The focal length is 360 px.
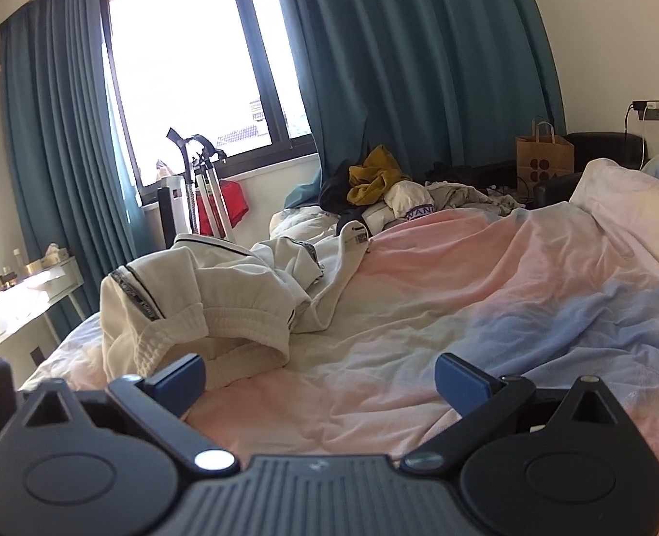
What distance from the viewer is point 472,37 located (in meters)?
1.521

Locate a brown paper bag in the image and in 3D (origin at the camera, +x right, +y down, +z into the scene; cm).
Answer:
(545, 158), at (102.3, -52.1, 142.9)

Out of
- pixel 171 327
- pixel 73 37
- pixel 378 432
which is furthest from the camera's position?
pixel 73 37

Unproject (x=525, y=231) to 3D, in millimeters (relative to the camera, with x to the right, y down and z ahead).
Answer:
(375, -71, 612)

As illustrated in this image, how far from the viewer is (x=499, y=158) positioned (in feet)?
5.649

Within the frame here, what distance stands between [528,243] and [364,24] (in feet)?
4.806

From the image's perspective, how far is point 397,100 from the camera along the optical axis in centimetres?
161.9

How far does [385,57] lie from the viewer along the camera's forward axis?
1.546 m

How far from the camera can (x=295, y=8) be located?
1.395 m

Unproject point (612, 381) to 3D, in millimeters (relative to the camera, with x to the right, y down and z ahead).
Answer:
(294, 116, 273)

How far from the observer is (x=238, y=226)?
1809 mm

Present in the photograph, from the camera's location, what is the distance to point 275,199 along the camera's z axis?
180.4 centimetres

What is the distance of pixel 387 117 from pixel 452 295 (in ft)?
4.477

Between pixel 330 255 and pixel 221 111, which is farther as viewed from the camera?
pixel 221 111

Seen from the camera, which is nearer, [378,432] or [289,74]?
[378,432]

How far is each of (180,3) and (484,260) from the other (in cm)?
216.5

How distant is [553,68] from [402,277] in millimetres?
1902

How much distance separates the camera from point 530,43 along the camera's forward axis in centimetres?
151.7
